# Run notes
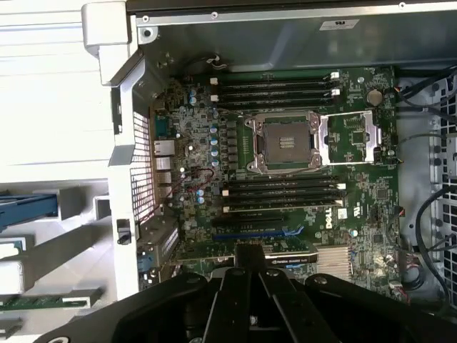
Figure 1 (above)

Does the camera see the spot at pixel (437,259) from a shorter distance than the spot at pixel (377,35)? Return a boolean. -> False
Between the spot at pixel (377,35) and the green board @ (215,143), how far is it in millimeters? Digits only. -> 201
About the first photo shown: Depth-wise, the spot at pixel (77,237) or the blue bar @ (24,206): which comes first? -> blue bar @ (24,206)
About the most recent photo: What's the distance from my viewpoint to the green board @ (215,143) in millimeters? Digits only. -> 347
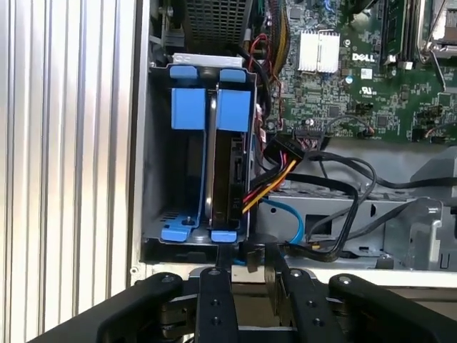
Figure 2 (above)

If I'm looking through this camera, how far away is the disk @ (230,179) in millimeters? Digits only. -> 188
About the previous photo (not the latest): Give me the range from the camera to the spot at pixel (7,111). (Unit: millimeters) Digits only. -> 374
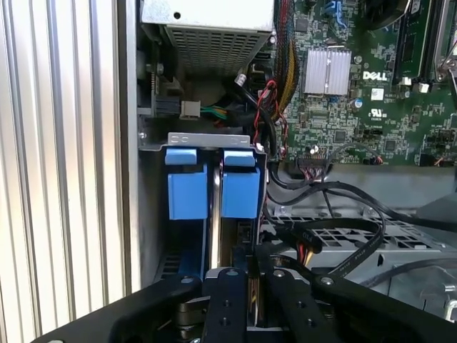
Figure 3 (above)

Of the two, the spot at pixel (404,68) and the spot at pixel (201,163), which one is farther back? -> spot at pixel (404,68)
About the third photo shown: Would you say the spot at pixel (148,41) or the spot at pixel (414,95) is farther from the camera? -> spot at pixel (414,95)
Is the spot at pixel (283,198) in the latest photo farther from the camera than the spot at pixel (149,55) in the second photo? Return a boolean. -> True
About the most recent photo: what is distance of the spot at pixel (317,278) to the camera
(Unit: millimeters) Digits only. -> 109
